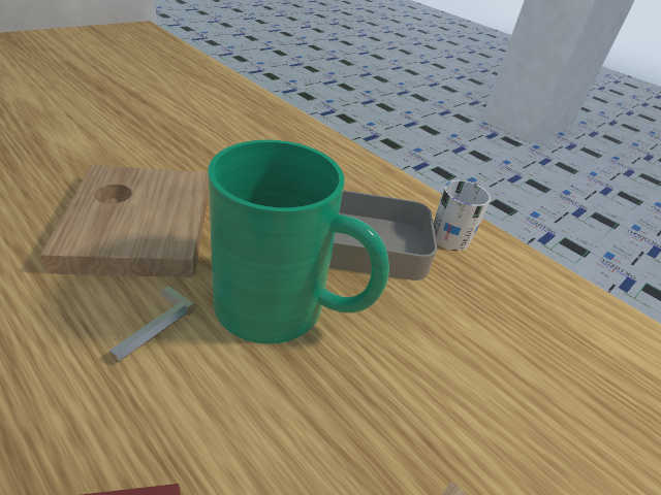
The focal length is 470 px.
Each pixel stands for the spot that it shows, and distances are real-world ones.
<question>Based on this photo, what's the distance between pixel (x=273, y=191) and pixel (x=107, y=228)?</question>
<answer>About 4.8 inches</answer>
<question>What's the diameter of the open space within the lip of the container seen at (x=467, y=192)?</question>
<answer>About 1.3 inches</answer>
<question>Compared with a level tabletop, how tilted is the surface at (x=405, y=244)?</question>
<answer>About 0 degrees</answer>
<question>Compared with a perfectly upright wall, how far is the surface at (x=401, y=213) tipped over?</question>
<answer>About 0 degrees</answer>
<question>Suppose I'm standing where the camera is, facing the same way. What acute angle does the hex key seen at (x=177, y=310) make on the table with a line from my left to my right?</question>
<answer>About 55 degrees</answer>
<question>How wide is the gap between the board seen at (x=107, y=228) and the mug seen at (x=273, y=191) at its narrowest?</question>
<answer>About 0.7 inches</answer>
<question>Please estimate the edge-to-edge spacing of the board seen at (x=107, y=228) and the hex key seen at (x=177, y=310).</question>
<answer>About 0.6 inches</answer>
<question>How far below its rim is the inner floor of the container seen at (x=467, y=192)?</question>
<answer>About 1.5 inches</answer>
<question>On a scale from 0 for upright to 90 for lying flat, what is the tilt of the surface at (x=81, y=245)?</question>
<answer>About 90 degrees</answer>
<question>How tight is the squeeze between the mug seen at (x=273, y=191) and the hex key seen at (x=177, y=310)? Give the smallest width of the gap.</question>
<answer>About 0.4 inches</answer>
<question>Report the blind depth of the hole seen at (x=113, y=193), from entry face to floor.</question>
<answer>About 0.5 inches</answer>
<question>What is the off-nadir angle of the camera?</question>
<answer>About 51 degrees</answer>
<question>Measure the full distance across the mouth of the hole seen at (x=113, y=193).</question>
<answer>About 1.0 inches</answer>
